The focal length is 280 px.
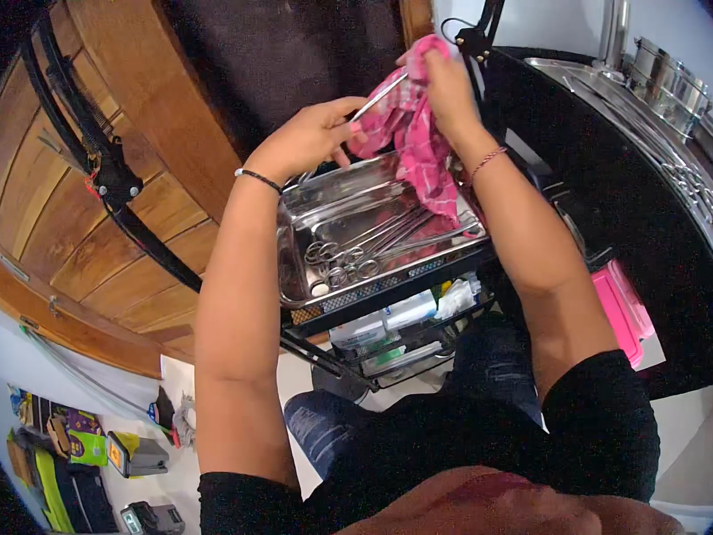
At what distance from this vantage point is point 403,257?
368 mm

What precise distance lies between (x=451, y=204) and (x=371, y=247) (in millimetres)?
141

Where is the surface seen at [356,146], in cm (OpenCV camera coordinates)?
(-0.2, -16.6, 35.1)

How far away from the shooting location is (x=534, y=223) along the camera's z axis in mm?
234

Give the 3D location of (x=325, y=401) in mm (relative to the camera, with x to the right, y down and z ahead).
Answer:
(-75, 304, 571)

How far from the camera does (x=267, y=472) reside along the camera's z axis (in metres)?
0.196

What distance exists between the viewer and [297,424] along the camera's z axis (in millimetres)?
547

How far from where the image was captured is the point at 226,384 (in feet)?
0.706

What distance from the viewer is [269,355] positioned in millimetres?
249

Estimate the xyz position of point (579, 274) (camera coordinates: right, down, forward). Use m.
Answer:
(0.230, 0.006, 0.215)

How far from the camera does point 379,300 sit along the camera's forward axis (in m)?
0.319

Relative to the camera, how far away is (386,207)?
1.552 feet

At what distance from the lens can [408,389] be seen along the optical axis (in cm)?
96.4
